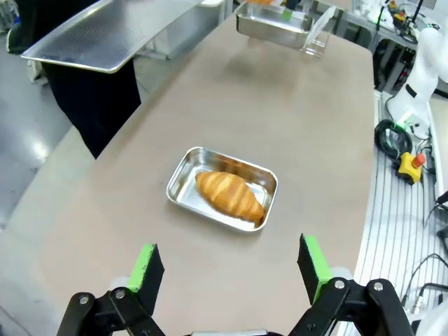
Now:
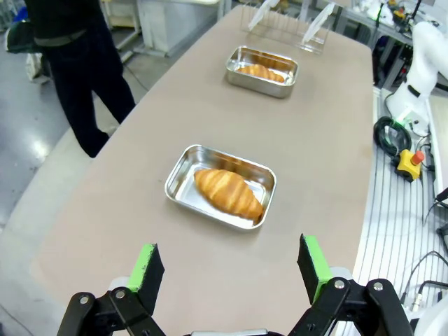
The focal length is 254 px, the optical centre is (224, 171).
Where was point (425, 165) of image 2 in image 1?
[426, 168]
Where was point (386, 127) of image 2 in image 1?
[387, 129]
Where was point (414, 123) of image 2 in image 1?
[414, 126]
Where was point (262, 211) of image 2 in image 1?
[263, 214]
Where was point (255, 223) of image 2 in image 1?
[256, 226]
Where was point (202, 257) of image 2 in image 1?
[203, 259]
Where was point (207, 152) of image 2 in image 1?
[209, 155]
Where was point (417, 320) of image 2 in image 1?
[418, 322]
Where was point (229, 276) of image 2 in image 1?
[231, 278]
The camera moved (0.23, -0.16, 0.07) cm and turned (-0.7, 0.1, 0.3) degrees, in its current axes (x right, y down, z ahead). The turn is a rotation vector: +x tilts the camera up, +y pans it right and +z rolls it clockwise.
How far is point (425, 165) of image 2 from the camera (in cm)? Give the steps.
Same point in image 1: (426, 168)
Lens distortion: too large to triangulate
Estimated depth ≈ 72.1 cm
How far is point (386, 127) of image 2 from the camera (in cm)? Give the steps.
Same point in image 1: (387, 129)
Lens distortion: too large to triangulate
Estimated depth ≈ 78.6 cm
